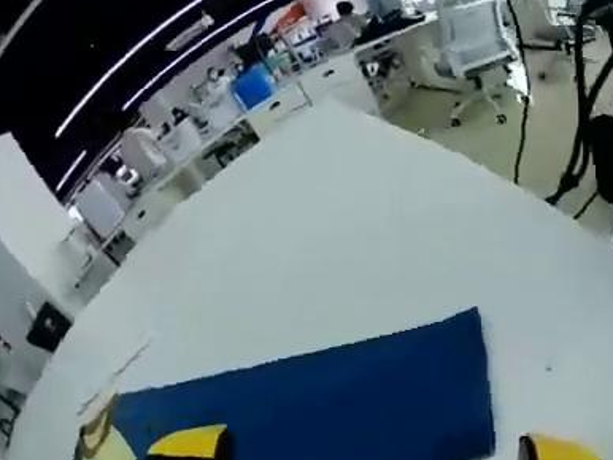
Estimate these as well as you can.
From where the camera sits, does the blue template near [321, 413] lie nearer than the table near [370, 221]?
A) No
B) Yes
B
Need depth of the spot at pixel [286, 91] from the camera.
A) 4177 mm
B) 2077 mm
B
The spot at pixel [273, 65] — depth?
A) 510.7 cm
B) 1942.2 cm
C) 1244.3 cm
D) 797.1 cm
A
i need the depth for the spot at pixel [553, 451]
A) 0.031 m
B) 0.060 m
B
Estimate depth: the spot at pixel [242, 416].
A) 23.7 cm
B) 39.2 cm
A
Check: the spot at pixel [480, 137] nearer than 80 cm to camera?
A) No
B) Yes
A
